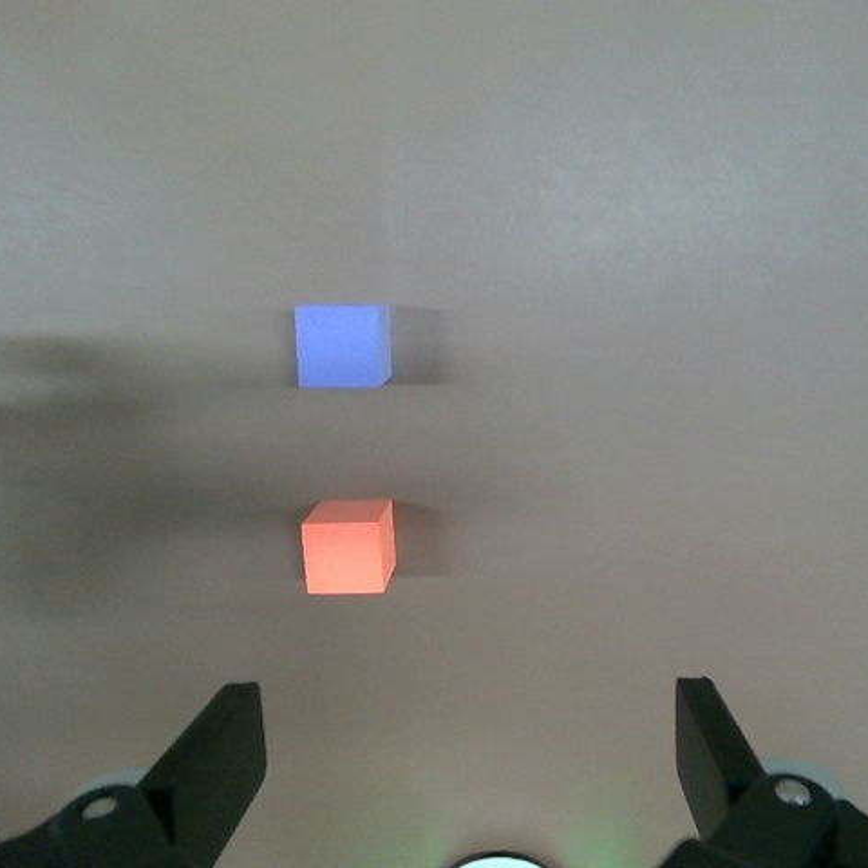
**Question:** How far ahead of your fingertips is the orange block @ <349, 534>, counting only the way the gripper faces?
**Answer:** 38.0 centimeters.

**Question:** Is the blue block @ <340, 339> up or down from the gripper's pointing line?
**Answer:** Up.

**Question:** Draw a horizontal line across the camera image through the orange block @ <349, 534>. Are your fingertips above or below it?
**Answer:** Below.

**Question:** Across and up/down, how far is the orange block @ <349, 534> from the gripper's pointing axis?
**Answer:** 11.6 centimeters to the left; 6.1 centimeters down.

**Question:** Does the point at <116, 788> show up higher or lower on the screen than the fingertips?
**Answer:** Lower.

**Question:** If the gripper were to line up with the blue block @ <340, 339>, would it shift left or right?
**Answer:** Left.

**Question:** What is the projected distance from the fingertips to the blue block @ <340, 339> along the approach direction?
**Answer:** 36.3 centimeters.

